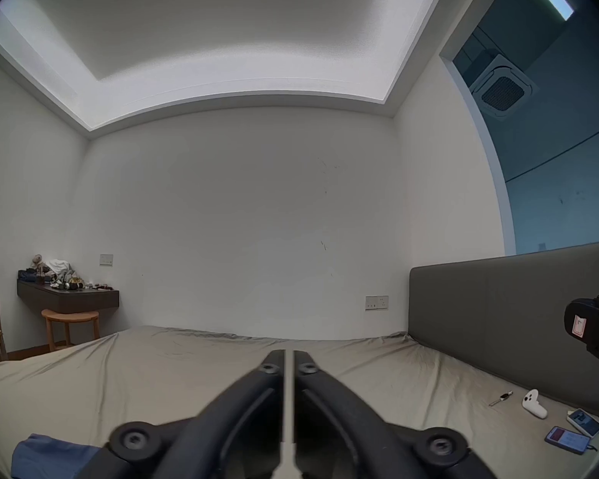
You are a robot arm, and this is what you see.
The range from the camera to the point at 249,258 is 4.7 ft.
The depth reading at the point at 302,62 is 4.9 ft.
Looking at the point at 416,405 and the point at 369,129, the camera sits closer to the point at 416,405.
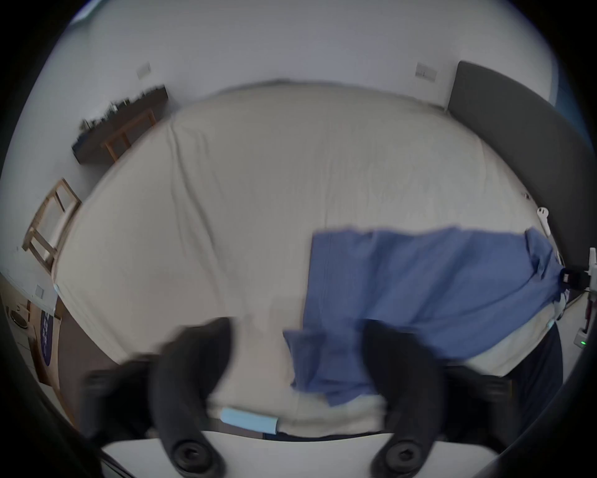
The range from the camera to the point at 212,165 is 1.0 ft.
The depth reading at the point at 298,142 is 1.1 ft.
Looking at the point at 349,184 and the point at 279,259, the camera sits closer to the point at 279,259.
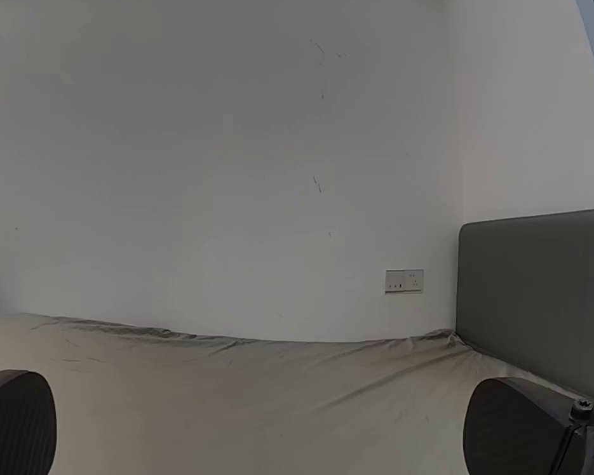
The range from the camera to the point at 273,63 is 4.8 ft.
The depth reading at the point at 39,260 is 4.4 ft.
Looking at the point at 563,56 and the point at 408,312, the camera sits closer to the point at 563,56.
